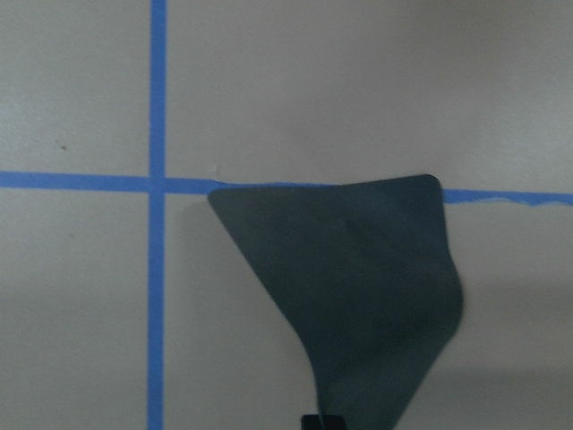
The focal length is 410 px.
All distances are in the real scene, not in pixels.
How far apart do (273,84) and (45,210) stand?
0.527 feet

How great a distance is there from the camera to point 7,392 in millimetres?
246

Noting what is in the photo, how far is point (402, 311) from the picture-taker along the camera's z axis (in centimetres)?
26.6

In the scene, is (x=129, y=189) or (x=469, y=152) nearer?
(x=129, y=189)

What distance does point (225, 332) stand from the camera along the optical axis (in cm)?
25.7

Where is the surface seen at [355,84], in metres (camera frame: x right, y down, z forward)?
(0.045, -0.083, 0.267)

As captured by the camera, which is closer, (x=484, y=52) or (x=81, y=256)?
(x=81, y=256)

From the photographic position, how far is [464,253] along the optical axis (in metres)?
0.279

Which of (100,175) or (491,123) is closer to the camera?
(100,175)

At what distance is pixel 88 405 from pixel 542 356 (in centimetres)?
30.0

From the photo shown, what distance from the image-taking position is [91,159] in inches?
10.02

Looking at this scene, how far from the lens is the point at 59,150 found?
253 millimetres

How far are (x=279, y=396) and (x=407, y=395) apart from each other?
82mm

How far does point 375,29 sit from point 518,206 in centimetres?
15.4

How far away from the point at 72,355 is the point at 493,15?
0.353 metres

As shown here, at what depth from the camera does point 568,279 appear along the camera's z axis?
28.2 centimetres

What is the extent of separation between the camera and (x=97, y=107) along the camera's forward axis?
0.254m

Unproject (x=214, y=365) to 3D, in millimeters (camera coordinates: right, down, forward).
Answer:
(-45, 94, 257)

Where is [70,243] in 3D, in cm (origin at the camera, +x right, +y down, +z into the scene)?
(-13.2, 1.8, 25.2)

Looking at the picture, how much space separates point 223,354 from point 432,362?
13.9 cm

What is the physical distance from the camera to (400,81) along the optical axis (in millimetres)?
270
